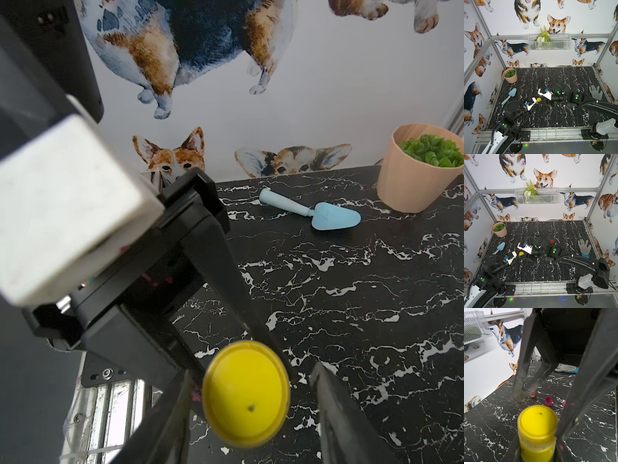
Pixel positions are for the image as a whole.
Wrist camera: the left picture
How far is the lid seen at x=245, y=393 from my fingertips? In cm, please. 1.1 cm.
